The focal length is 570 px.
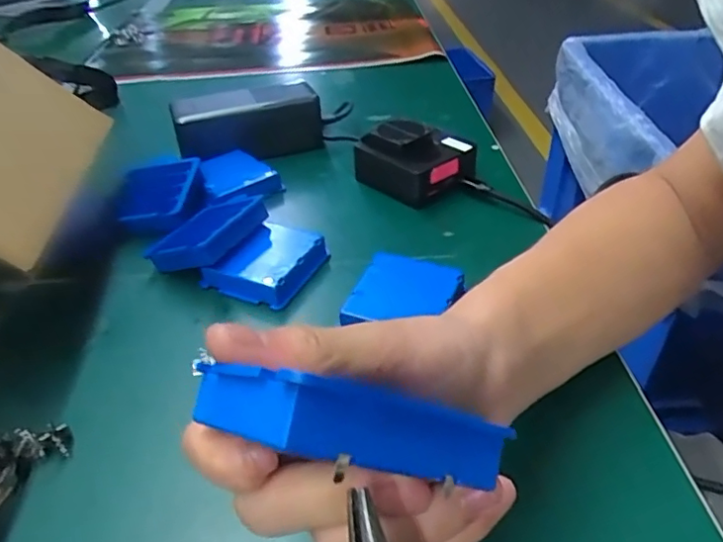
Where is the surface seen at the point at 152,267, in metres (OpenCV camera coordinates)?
(-0.144, -0.002, 0.394)

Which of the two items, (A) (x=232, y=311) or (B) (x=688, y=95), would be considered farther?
(B) (x=688, y=95)

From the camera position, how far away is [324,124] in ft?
1.762

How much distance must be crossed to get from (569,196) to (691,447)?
44.2 cm

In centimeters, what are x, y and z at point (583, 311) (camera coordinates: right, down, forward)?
(10.4, 1.9, 26.7)

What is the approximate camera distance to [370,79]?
690mm

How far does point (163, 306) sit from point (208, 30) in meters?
0.683

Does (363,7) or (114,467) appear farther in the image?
(363,7)

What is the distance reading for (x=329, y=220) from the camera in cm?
43.7

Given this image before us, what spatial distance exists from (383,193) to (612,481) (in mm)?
289

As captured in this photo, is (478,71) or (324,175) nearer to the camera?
(324,175)

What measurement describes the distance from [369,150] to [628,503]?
31.4cm

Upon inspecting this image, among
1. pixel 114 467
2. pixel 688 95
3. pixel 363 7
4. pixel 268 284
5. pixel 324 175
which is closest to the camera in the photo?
pixel 114 467

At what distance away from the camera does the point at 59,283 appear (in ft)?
1.281

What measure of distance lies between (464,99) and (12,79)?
41.6 cm

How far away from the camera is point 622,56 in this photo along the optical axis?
29.45 inches

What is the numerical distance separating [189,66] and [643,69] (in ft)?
1.981

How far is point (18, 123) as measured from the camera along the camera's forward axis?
40.8 centimetres

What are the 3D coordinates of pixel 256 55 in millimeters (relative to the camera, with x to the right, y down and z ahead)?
(-150, -308, 817)

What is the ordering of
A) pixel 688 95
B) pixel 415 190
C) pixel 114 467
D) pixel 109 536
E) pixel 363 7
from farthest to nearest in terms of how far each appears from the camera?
pixel 363 7
pixel 688 95
pixel 415 190
pixel 114 467
pixel 109 536

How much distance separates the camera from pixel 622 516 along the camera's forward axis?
0.240m

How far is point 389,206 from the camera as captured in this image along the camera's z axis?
1.509 feet

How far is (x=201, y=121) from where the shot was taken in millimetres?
485
